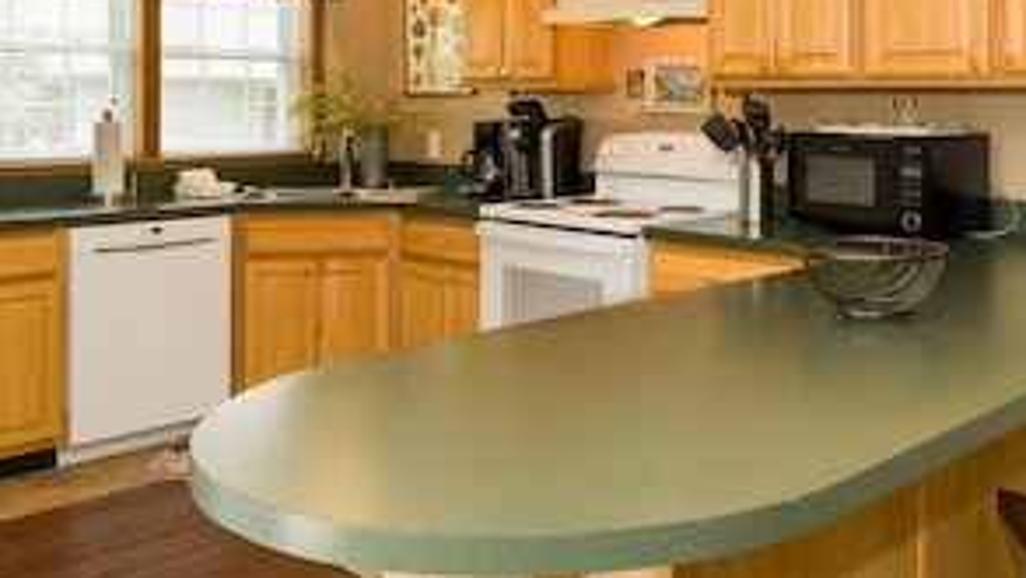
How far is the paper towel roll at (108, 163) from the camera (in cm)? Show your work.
Edge pixels: (109, 111), (108, 204)
Physical span: about 37.2 cm
Span in the image = sqrt((109 - 108)^2 + (204 - 111)^2) = 93 px
Focal length: about 1210 px
Distance = focal length * physical span / span in the image = 1210 * 37.2 / 93 = 484.0 cm
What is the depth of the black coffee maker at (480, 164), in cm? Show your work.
Edge pixels: (483, 120), (483, 200)
Physical span: about 34.4 cm
Span in the image = 200 - 120 = 80 px
Distance = focal length * physical span / span in the image = 1210 * 34.4 / 80 = 520.3 cm
